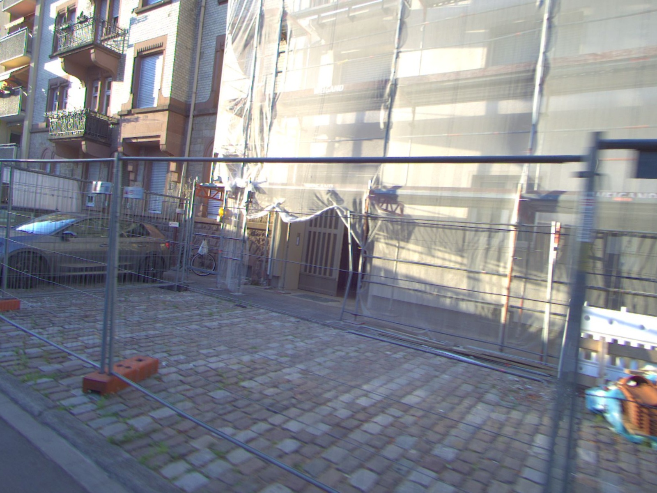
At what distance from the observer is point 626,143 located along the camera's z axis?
4.50ft

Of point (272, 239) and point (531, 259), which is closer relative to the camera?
point (531, 259)

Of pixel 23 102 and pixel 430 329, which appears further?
pixel 23 102

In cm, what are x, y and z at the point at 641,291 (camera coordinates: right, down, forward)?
(403, 55, 503)

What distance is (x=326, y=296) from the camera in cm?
1046

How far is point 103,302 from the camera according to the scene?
7103 millimetres

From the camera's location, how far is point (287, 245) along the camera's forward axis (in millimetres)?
10956

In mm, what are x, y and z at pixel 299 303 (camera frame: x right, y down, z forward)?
(-635, 1208, 8908)

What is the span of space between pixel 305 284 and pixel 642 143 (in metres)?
10.2

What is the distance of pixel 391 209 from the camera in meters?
9.07

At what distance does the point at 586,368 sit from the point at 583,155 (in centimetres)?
443

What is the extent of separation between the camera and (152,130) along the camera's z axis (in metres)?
13.7

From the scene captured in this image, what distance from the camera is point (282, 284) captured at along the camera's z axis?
36.1ft

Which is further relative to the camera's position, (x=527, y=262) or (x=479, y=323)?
(x=479, y=323)

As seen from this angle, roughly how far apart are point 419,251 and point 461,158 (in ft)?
22.5

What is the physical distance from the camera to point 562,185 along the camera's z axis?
7160mm

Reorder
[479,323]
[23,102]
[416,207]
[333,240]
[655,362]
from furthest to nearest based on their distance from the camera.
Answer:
[23,102] → [333,240] → [416,207] → [479,323] → [655,362]

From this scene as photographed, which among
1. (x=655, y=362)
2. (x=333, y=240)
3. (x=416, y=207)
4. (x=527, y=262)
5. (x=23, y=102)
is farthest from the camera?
(x=23, y=102)

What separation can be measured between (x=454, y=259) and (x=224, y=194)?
612cm

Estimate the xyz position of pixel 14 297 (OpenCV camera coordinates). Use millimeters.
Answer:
(-4503, 712, 6017)

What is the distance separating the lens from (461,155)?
190cm

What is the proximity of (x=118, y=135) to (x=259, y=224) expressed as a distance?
7.25 m

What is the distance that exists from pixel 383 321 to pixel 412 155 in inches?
219
